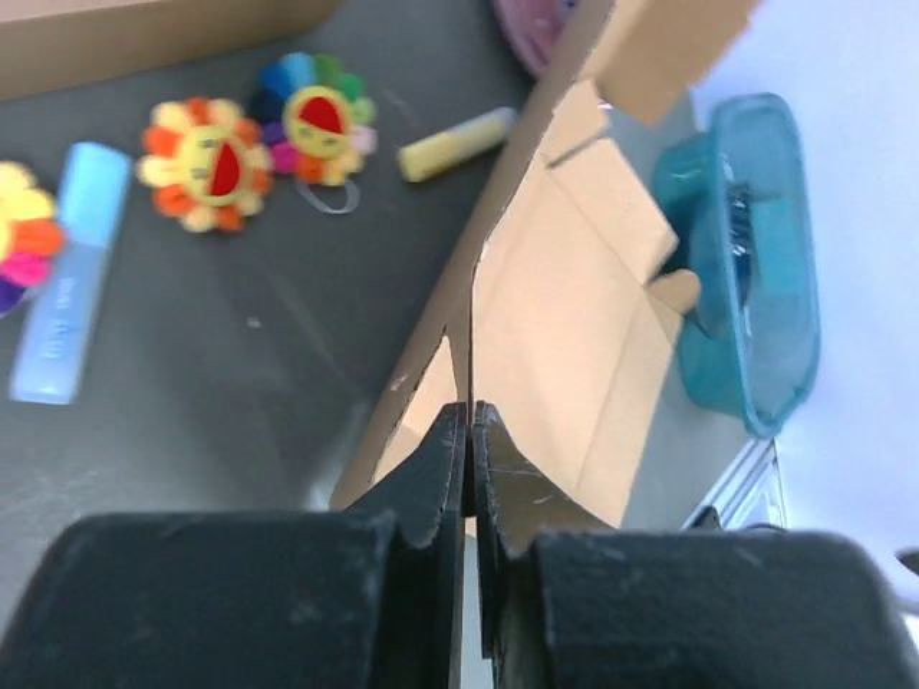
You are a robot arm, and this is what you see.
Would you say the small colourful toy at (206, 165) is wider than 0.05 metres? Answer in JSON.
Answer: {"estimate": true}
what is distance of the box at (59, 43) to the camera
(in m) Answer in JSON.
Answer: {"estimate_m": 0.221}
Judging from the image, how far is the box at (59, 43) from the small colourful toy at (206, 165)? (in m) Answer in JSON.
Answer: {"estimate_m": 0.072}
what depth is the small colourful toy at (206, 165) at
(in m) Answer in JSON.
Answer: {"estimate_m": 0.278}
